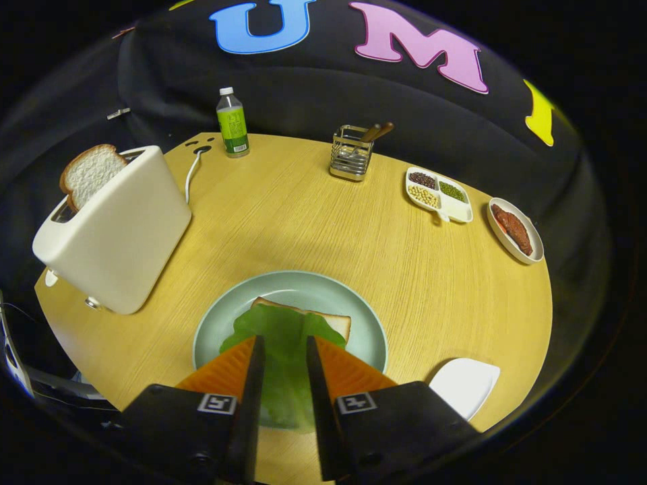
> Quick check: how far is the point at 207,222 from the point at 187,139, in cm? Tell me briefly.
The actual distance between the point at 207,222 and the point at 187,139 is close to 66.4cm.
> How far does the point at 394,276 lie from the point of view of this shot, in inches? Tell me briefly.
From the viewpoint of this photo, the point at 394,276 is 11.6in away.
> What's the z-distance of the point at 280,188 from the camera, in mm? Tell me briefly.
The z-distance from the camera to the point at 280,188 is 407mm.
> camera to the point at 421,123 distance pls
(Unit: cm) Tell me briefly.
The point at 421,123 sits 47.2cm from the camera.
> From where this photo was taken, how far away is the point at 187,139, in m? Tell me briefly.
Along the camera's viewing axis, the point at 187,139 is 0.679m out.
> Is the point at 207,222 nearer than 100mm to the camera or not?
nope
